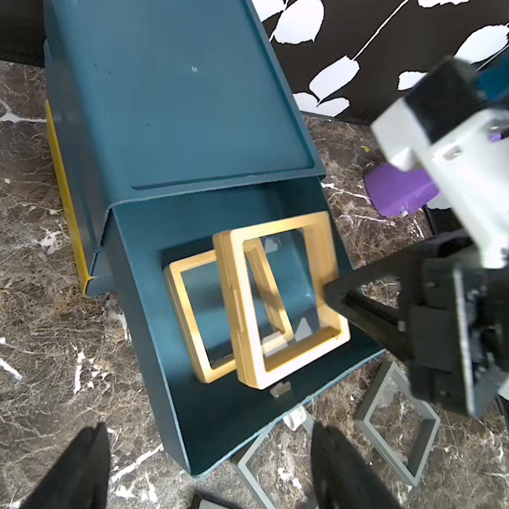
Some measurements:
Q1. Sideways adjustment for the drawer near 174,82 in cm?
A1. 3.1 centimetres left.

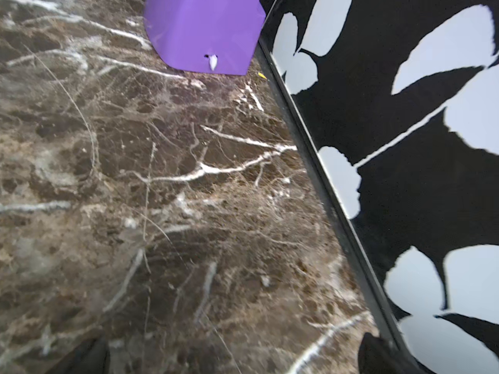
Q2. Sideways adjustment for the purple wedge near 204,14 in cm?
A2. 2.6 centimetres left.

